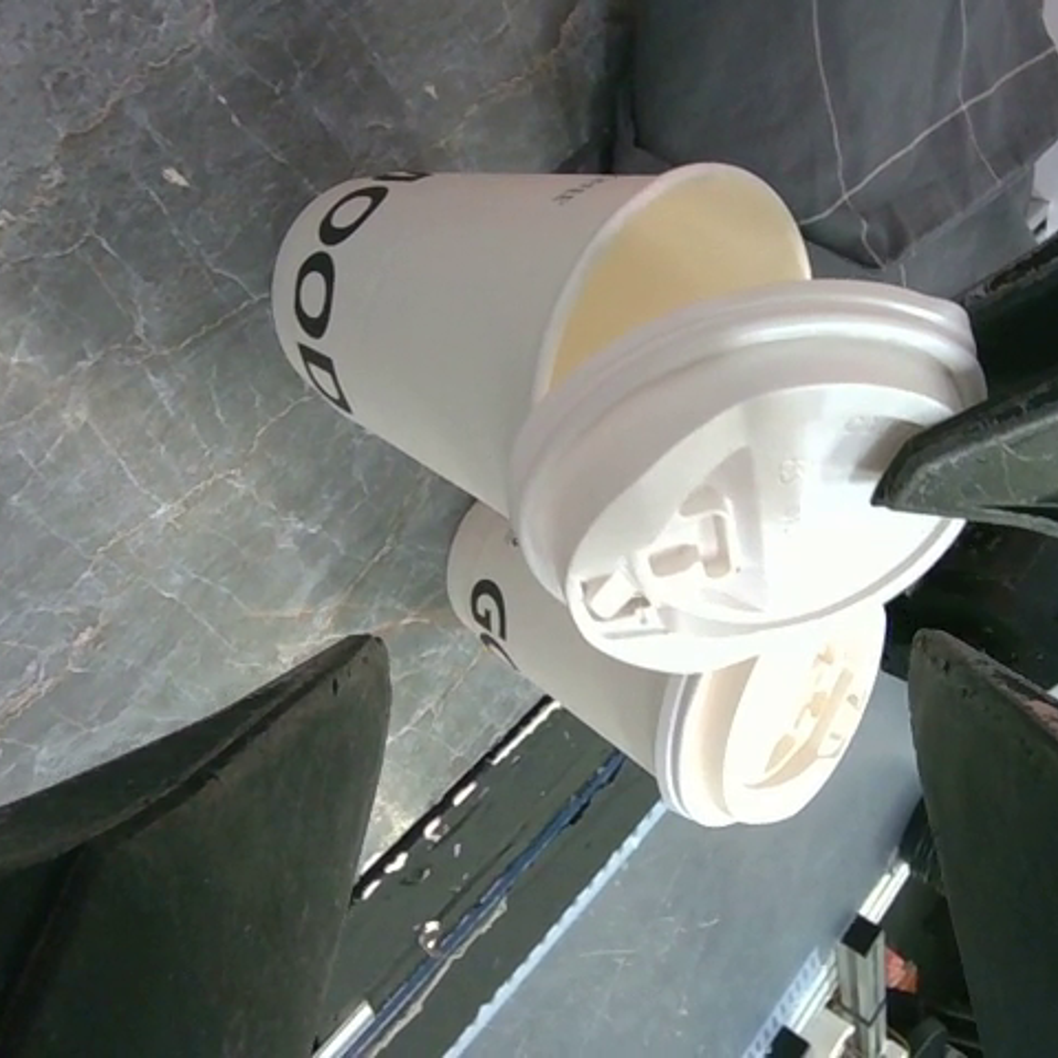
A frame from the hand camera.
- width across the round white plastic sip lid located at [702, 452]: 8.1 cm
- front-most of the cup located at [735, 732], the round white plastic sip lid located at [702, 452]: the round white plastic sip lid
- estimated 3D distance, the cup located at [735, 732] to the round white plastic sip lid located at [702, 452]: 11.2 cm
